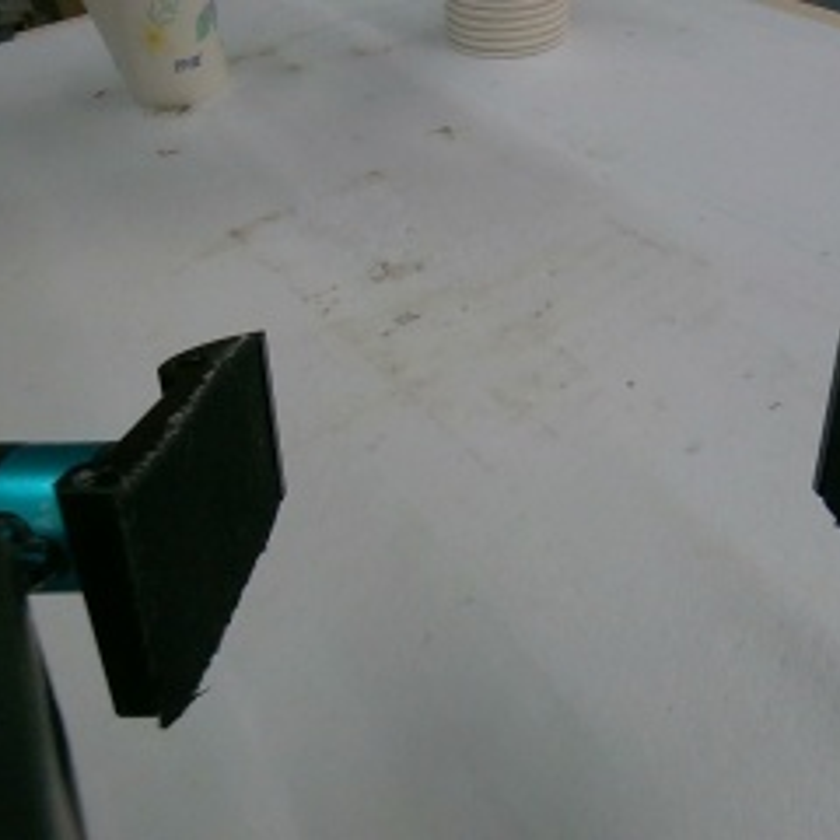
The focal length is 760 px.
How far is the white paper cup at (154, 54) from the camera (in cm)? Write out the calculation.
True size ~ 5.5 cm
Endpoints: (110, 54), (222, 54)
Size in the image = 222 - 110 = 112 px
Depth = focal length * true size / size in the image = 760 * 5.5 / 112 = 37.3 cm
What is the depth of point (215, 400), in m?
0.093
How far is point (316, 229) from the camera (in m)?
0.316
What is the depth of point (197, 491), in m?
0.086
